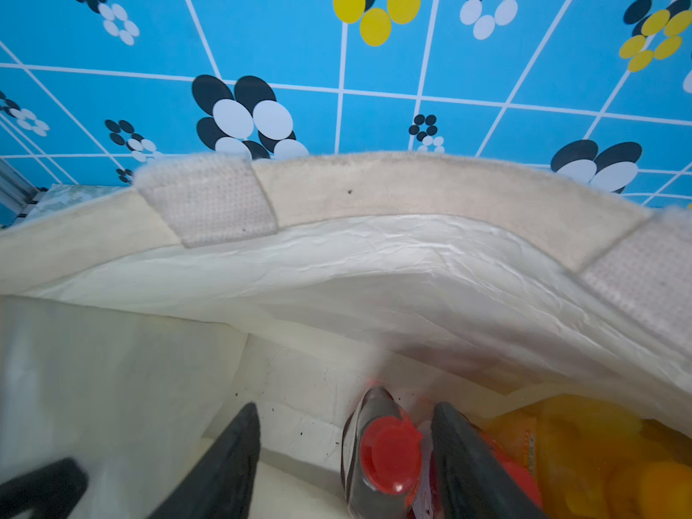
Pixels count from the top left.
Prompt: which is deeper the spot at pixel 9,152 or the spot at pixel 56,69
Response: The spot at pixel 9,152.

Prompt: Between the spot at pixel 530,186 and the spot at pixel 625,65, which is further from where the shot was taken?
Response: The spot at pixel 625,65.

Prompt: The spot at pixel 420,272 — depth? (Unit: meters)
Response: 0.149 m.

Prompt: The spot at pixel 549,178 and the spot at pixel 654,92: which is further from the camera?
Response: The spot at pixel 654,92.

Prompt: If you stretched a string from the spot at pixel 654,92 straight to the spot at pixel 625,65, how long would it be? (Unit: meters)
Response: 0.060 m.

